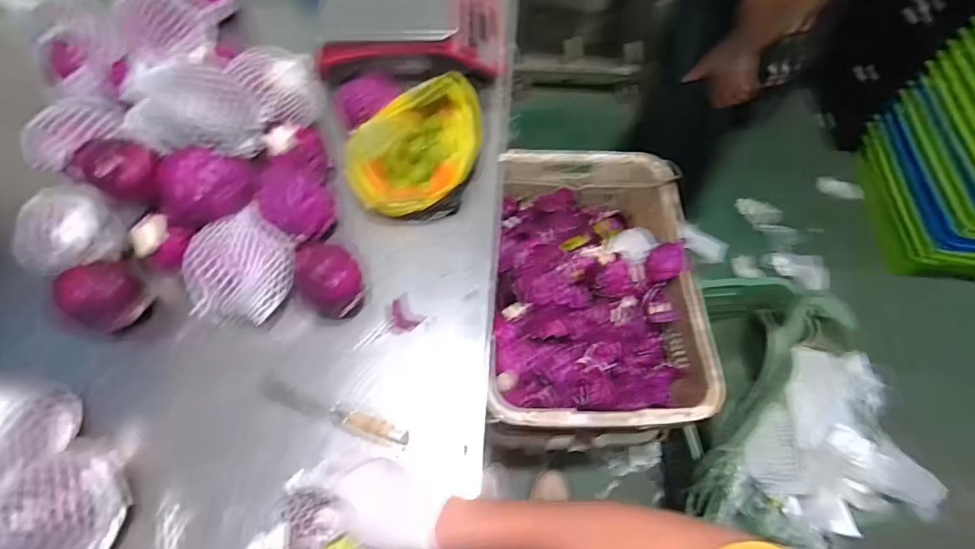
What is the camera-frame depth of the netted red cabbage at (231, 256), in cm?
61.6
